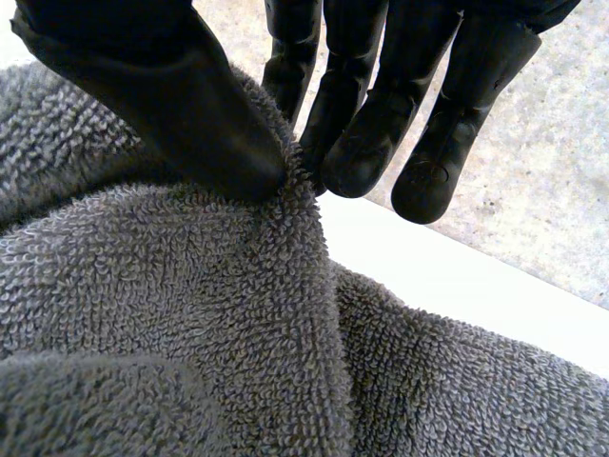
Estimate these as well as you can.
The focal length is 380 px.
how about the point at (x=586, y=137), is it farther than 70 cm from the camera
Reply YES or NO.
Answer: NO.
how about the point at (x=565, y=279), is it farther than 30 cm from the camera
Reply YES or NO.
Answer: YES.
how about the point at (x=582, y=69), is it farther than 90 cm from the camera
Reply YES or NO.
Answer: NO.
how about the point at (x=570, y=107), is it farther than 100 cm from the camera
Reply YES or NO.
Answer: NO.
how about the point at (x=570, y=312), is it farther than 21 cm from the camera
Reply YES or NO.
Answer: YES.
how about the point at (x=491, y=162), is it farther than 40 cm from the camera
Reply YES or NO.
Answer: YES.
